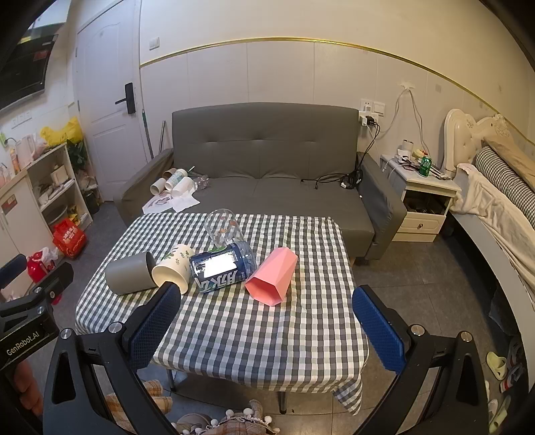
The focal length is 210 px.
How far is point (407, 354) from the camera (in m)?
0.055
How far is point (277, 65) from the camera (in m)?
0.947
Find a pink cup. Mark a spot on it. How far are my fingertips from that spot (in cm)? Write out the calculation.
Where the fingertips would meet: pixel (269, 281), depth ≈ 12.9 cm
Pink cup: pixel (272, 276), depth ≈ 31.1 cm
Ahead = object depth - fingertip depth = 31.1 - 12.9 = 18.2 cm
Right of the fingertips ≈ 0.6 cm
Down from the fingertips ≈ 4.3 cm
Total distance = sqrt(ahead^2 + right^2 + down^2) = sqrt(18.2^2 + 0.6^2 + 4.3^2) = 18.7 cm
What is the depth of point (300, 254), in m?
0.431
